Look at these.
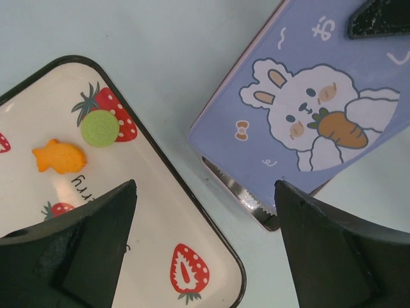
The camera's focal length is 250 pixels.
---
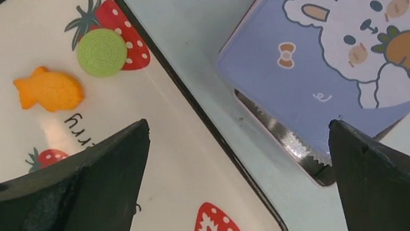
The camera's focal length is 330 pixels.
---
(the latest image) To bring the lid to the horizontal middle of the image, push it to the left.
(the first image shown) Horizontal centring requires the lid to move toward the left.
